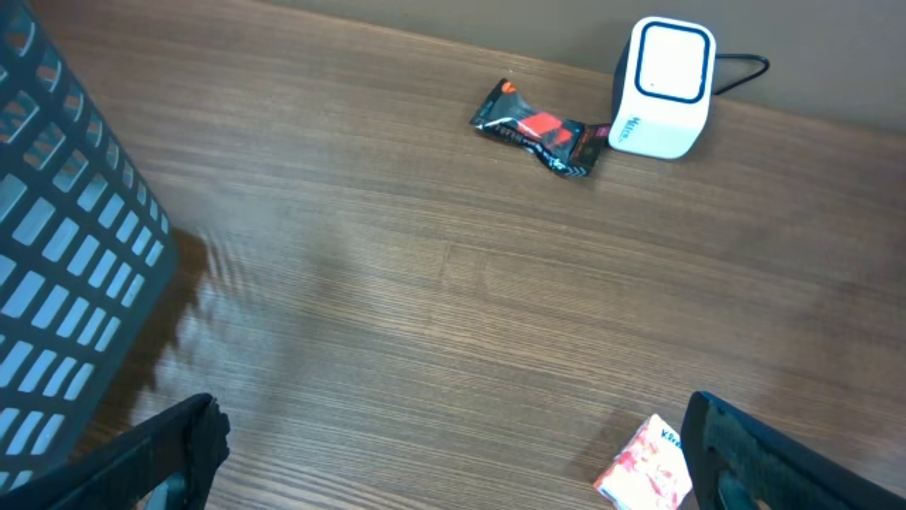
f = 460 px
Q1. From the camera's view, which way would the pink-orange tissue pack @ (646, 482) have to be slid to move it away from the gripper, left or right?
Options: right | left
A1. right

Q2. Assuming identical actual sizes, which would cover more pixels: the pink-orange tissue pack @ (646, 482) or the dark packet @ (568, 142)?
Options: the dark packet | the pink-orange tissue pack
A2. the pink-orange tissue pack

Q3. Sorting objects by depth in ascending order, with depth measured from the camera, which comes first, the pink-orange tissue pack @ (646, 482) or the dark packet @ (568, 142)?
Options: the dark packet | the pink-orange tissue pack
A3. the pink-orange tissue pack

